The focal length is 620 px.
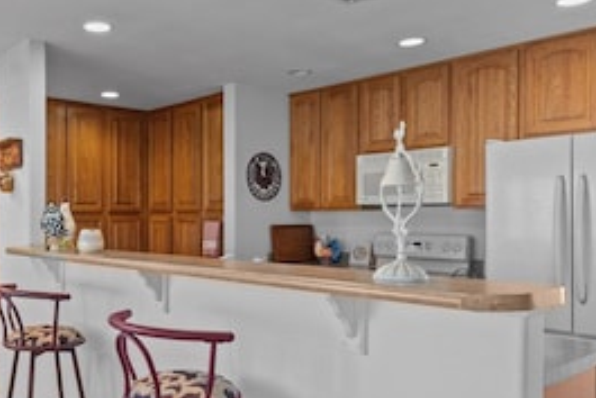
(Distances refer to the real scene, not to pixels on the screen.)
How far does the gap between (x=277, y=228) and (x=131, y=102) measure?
183 cm

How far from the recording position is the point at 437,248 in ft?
15.9

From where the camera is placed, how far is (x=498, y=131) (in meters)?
4.35

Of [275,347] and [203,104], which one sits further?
[203,104]

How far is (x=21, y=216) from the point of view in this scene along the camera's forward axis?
3723 mm

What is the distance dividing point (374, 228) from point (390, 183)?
11.2 ft

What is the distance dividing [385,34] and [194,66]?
1366mm

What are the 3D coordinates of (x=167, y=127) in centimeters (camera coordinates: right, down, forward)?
(-130, -70, 596)

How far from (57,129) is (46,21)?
92.9 inches

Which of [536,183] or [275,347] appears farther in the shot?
[536,183]

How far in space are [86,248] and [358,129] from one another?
2.59 meters

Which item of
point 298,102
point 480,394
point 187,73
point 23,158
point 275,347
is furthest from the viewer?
point 298,102

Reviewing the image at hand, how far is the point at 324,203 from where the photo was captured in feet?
17.4

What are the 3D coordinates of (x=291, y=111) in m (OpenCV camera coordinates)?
(-0.11, -0.76, 5.53)

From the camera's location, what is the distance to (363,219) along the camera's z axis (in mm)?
5403

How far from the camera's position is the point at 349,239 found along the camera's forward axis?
5496 mm

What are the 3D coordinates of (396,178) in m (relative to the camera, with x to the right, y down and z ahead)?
(0.27, -0.06, 1.94)

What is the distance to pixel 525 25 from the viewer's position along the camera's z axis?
3.87 meters

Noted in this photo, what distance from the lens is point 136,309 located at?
2.74 metres

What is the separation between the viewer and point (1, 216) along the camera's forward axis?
396 cm

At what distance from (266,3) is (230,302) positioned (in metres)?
1.64

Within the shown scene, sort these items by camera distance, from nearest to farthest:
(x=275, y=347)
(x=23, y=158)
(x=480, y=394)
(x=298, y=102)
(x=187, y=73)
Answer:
1. (x=480, y=394)
2. (x=275, y=347)
3. (x=23, y=158)
4. (x=187, y=73)
5. (x=298, y=102)

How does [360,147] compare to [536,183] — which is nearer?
[536,183]
